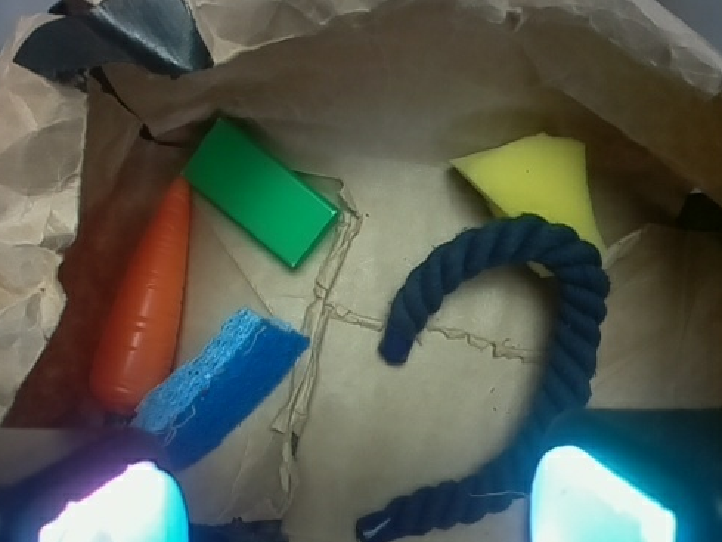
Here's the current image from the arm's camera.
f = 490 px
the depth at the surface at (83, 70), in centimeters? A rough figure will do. 10 centimeters.
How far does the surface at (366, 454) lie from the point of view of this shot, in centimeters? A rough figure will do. 20 centimeters.
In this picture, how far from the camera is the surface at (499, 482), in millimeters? 192 millimeters.
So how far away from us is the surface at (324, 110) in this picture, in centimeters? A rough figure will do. 20 centimeters.
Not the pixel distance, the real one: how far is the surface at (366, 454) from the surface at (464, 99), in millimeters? 147 millimeters.
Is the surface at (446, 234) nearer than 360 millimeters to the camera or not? Yes.
